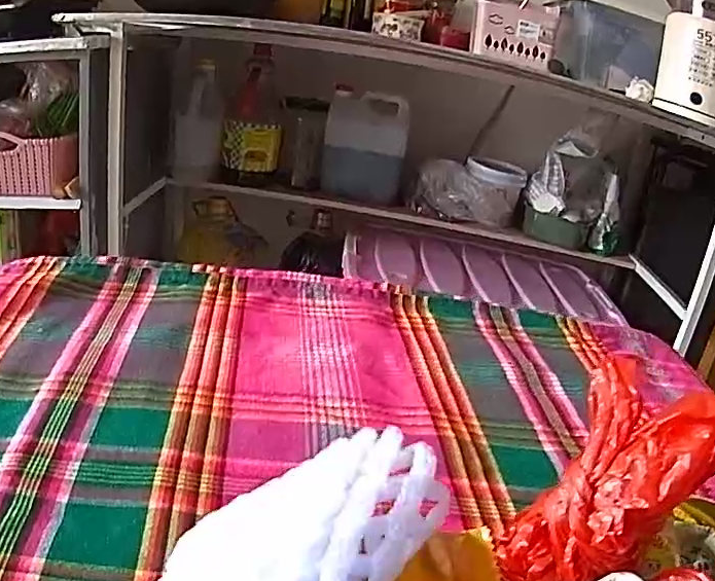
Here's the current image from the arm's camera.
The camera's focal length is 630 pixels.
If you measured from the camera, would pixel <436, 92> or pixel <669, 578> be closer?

pixel <669, 578>

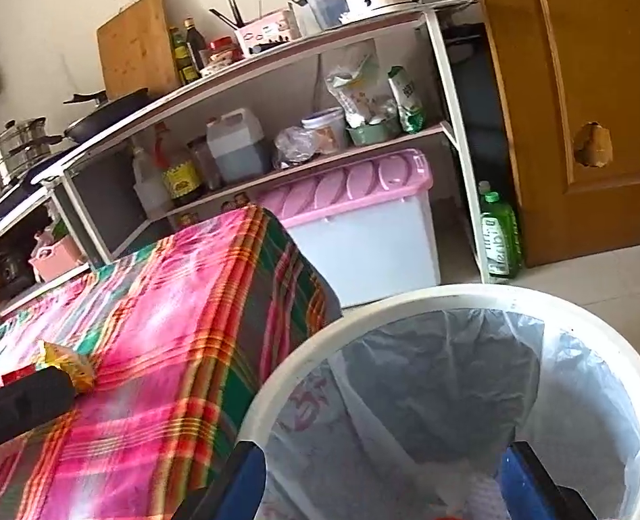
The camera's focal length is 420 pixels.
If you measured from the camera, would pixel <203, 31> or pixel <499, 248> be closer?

pixel <499, 248>

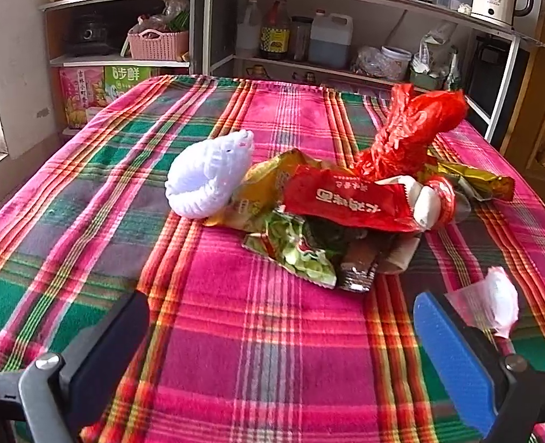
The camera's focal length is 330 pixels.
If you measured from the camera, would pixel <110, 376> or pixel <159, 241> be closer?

pixel <110, 376>

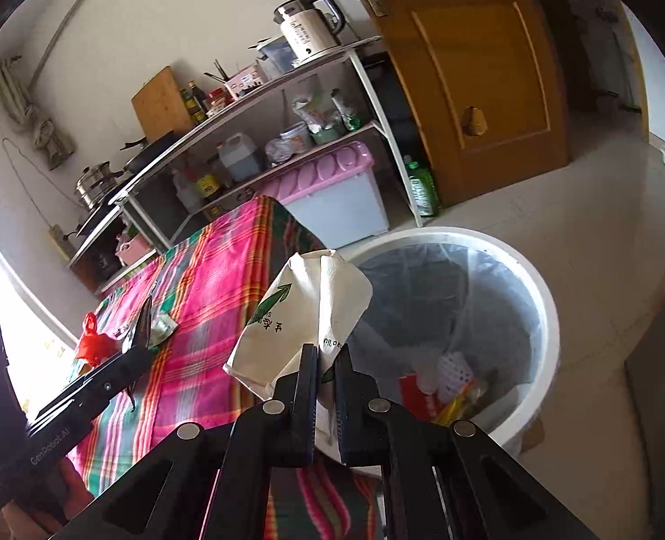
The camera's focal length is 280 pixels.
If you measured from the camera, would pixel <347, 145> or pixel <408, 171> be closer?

pixel <408, 171>

